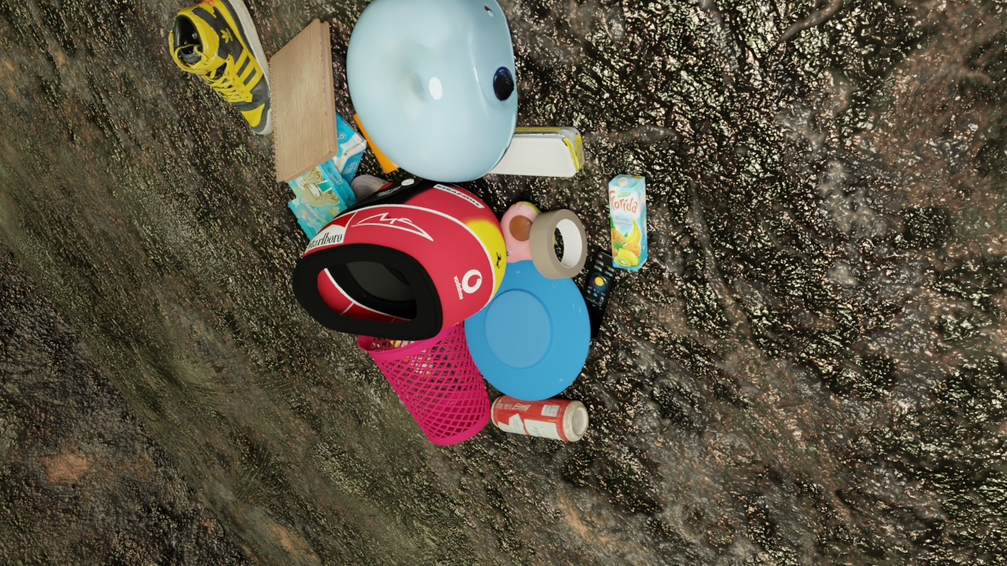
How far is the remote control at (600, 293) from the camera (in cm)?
104.5
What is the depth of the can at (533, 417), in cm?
122.5
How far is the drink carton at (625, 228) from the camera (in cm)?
93.7
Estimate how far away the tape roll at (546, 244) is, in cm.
98.7
